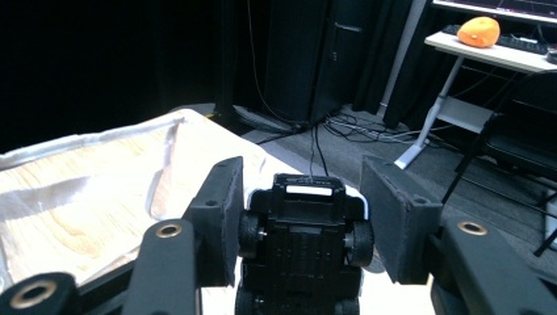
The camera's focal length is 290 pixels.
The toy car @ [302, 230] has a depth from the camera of 8.5 cm.
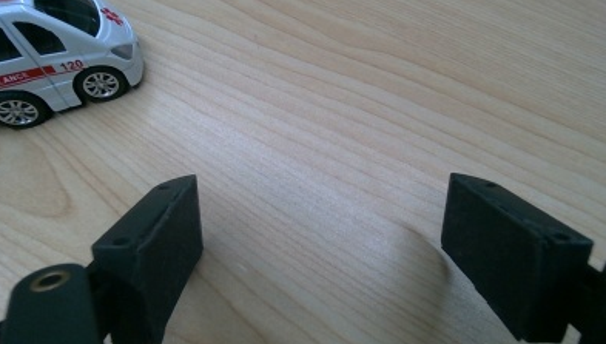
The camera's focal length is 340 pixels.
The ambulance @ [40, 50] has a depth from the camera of 10.7 cm.
